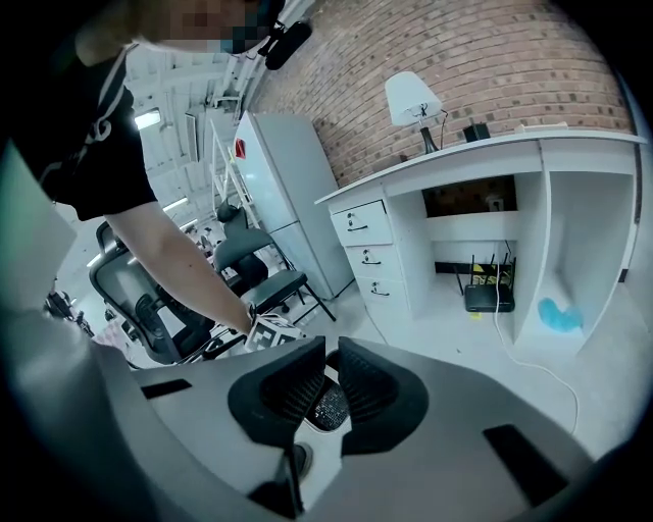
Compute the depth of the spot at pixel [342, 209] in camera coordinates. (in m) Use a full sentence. The spot at pixel [342, 209] is at a depth of 0.711 metres.
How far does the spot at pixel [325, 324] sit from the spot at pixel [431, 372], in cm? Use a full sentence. Measured point to point, the spot at pixel [431, 372] and the spot at pixel [325, 324] are 104.0 centimetres apart.
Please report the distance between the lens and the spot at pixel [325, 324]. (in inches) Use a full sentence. The estimated depth of the spot at pixel [325, 324] from the camera is 40.4 inches.
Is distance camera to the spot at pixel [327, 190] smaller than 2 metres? yes
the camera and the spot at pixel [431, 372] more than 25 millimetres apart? yes
